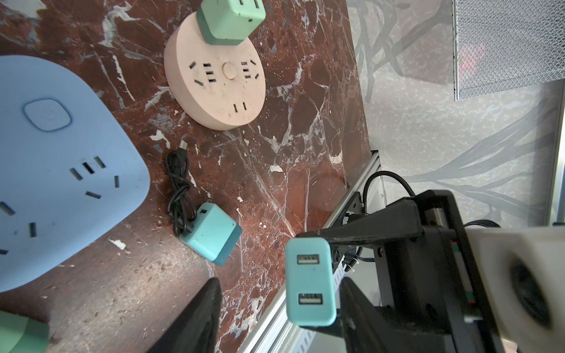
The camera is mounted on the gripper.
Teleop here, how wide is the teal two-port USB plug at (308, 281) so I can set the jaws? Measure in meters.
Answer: 0.026 m.
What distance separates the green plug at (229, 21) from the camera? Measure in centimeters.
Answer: 15.8 cm.
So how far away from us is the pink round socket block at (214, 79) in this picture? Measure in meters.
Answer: 0.187 m.
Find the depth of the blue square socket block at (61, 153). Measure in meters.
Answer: 0.113 m.
